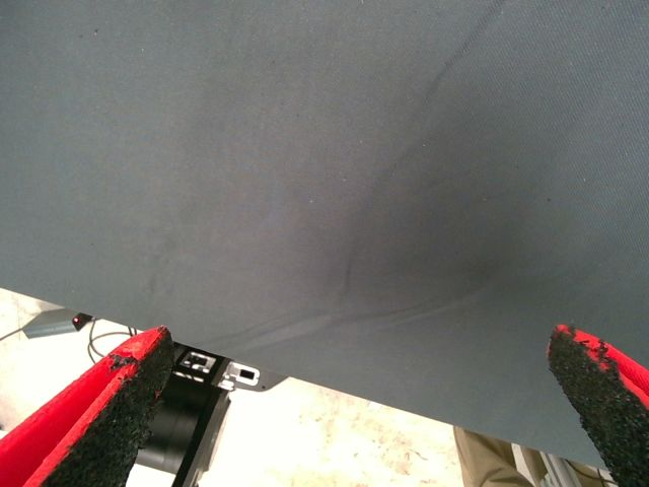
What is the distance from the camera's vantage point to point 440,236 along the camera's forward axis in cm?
22.8

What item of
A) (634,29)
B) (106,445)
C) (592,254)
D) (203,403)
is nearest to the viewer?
(106,445)

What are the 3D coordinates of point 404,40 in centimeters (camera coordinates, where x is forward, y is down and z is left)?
(18.8, -9.6, -3.6)

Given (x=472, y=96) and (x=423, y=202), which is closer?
(x=472, y=96)

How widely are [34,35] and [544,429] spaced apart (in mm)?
404

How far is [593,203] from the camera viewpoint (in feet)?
0.696

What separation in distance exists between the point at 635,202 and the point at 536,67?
0.094 m

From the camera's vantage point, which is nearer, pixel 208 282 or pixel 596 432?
pixel 596 432

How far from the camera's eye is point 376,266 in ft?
0.786

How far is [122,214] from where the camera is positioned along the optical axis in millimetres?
237

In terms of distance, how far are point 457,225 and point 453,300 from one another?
5.1 centimetres

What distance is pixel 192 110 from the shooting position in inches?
8.20

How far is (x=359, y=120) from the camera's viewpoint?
0.205m

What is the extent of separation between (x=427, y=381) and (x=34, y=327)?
4.922ft

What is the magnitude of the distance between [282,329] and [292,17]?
7.32 inches

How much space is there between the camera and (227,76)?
20.0 cm

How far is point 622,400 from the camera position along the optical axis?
0.073m

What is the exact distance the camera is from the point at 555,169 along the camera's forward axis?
0.207 m

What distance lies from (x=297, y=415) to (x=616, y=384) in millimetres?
1518

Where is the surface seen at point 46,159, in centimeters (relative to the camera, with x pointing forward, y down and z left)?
(22.6, -4.6, 16.7)

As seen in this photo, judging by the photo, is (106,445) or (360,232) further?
(360,232)

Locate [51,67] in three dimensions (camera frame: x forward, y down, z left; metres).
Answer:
(0.205, -0.091, 0.149)

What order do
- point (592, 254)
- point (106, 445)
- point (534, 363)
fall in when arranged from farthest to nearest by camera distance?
point (534, 363)
point (592, 254)
point (106, 445)
